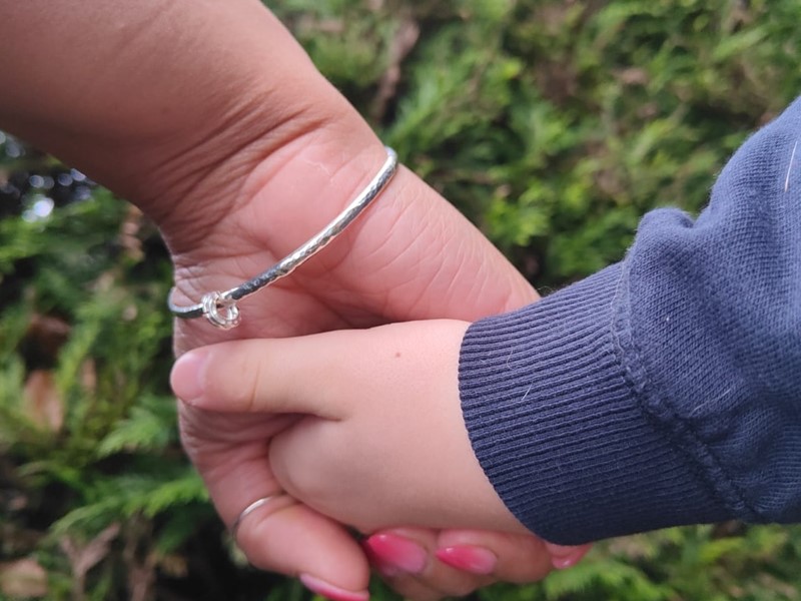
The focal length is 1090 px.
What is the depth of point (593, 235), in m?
0.364
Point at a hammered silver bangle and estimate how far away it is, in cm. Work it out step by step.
Location: (287, 264)
Edge pixels: (183, 319), (395, 170)
Size in the image = √((395 − 183)² + (319 − 170)²) = 259 px
Physical size ≈ 6.6 cm
Distance from the camera = focal length × physical size / size in the image = 1090 × 6.6 / 259 = 27.8 cm
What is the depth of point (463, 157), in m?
0.381
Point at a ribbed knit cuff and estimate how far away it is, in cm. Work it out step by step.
Location: (574, 422)
Edge pixels: (508, 314), (644, 530)
Size in the image = √((644 − 508)² + (530 − 314)²) = 255 px
Physical size ≈ 6.0 cm
Distance from the camera = focal length × physical size / size in the image = 1090 × 6.0 / 255 = 25.6 cm
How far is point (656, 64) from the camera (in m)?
0.395
